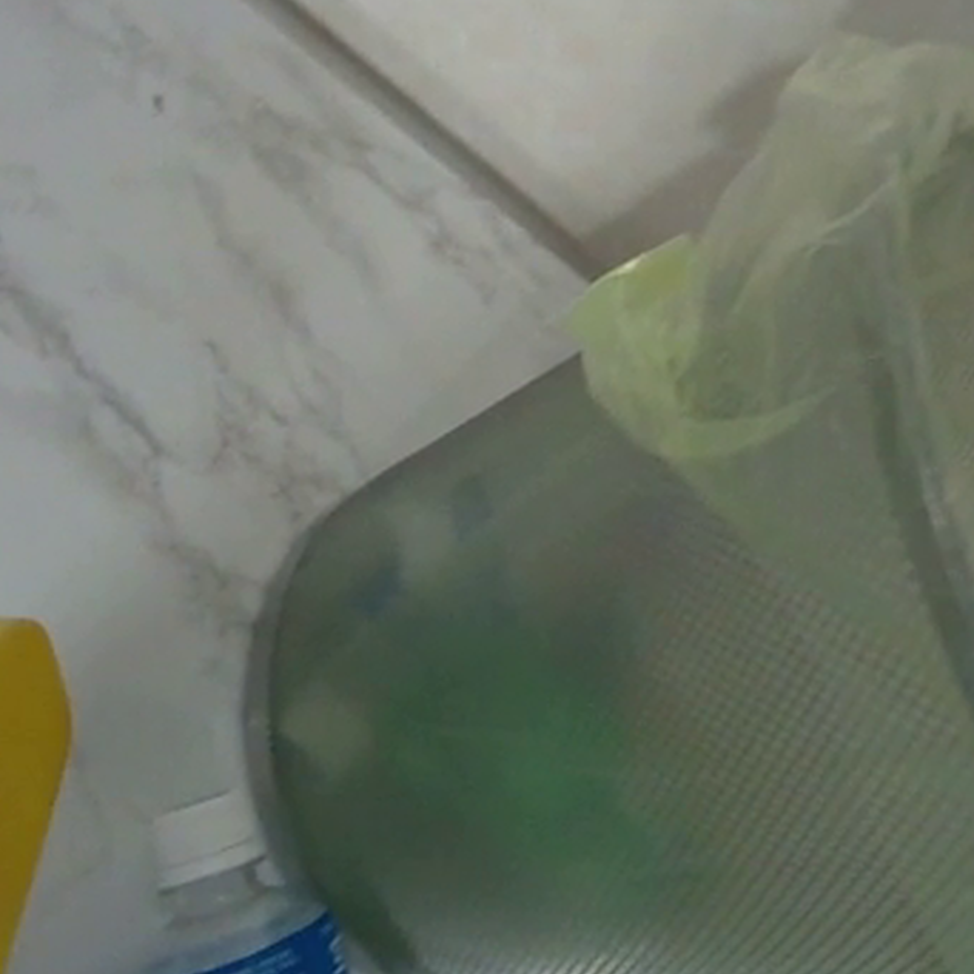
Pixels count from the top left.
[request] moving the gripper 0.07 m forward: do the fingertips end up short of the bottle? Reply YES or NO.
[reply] YES
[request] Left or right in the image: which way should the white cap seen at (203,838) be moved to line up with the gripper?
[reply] Right
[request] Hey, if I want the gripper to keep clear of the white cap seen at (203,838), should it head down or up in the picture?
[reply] Up
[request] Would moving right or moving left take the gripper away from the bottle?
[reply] Right
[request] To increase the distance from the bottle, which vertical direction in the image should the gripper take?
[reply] Up
